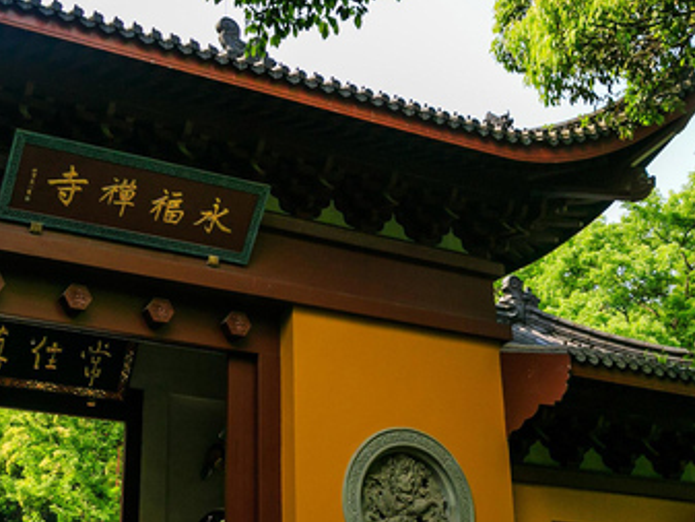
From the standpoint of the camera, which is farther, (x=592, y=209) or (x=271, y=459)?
(x=592, y=209)

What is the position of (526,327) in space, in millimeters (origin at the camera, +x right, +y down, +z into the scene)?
(1639, 614, 9611)

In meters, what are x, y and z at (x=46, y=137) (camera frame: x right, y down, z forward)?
(-1.98, -0.82, 6.38)

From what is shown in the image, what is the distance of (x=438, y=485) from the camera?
25.2 ft

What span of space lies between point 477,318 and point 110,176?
3.33 meters

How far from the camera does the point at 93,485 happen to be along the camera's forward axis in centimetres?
1618

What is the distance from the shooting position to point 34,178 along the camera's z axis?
21.1 feet

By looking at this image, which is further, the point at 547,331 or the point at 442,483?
the point at 547,331

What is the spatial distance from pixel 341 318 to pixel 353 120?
1524mm

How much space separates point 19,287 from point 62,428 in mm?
10442

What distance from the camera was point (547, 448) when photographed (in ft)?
29.3

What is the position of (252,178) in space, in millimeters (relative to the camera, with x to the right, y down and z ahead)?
(-718, -618, 7451)

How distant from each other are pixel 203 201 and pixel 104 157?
82 cm

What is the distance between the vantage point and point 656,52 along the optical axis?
789 cm

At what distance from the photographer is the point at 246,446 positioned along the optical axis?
7.23 m

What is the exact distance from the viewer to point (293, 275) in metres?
7.61

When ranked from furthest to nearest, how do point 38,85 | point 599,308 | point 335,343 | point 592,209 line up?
point 599,308
point 592,209
point 335,343
point 38,85

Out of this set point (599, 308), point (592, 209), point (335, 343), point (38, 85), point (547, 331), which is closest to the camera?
point (38, 85)

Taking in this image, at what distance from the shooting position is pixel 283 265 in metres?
7.60

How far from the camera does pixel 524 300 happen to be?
9.59 metres

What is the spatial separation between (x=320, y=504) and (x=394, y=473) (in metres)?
0.74

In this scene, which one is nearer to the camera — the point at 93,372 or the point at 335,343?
the point at 335,343

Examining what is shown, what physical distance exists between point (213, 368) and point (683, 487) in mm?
4632
